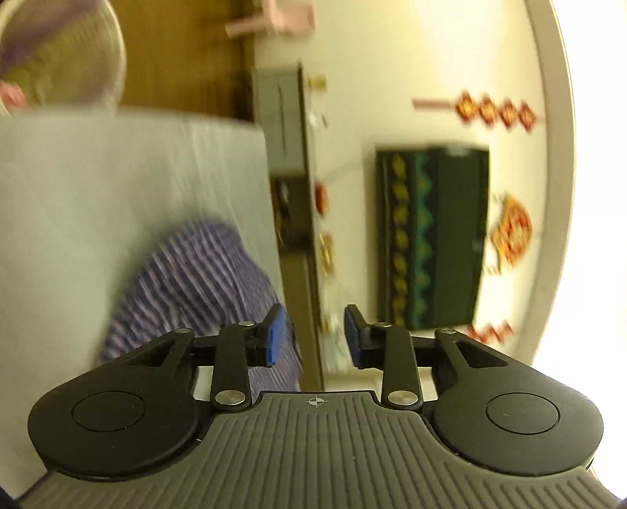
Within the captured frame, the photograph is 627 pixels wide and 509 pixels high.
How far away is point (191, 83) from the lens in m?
1.112

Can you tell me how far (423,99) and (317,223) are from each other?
111.7 cm

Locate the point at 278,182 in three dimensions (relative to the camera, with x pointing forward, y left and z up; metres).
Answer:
(1.743, 0.249, 0.393)

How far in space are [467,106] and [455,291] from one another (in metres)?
1.369

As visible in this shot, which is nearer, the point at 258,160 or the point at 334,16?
the point at 258,160

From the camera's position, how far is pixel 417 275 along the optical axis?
2.032 meters

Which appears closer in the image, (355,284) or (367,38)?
(367,38)

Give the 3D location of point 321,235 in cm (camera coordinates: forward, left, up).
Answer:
(206.3, -1.3, 8.0)

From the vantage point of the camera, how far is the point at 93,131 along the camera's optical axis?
147 millimetres

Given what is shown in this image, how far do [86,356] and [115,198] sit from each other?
121 mm

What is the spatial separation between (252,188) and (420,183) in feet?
4.995

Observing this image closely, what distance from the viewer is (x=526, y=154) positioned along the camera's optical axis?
1738mm

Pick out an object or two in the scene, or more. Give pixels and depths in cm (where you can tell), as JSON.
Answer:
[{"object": "shirt", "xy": [195, 282]}, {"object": "dark wall hanging", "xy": [431, 234], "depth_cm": 192.5}]

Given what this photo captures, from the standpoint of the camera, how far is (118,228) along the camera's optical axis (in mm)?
192

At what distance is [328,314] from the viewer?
214.7 centimetres

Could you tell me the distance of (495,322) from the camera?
2.236 meters

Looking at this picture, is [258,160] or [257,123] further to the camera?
[257,123]

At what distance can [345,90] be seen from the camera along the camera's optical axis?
1.712 metres
